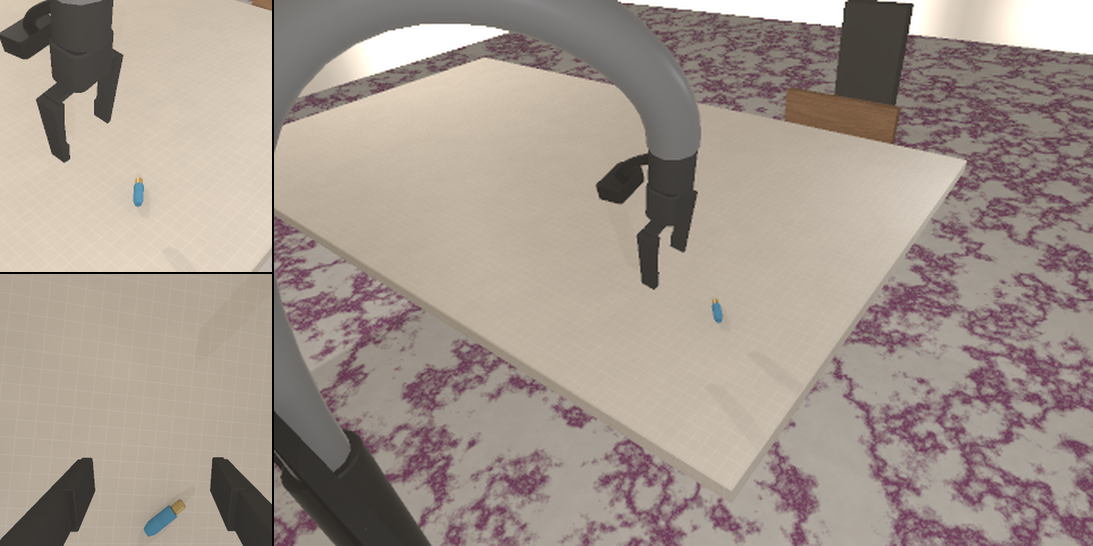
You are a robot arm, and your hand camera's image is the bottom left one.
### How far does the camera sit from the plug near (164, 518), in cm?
20.5 cm

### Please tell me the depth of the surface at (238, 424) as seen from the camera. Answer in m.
0.221 m

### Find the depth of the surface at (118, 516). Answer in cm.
21.5 cm

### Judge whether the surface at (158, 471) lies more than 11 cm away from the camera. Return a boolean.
True

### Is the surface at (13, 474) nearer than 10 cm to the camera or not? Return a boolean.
False

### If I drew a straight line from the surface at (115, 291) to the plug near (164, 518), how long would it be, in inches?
9.5 in

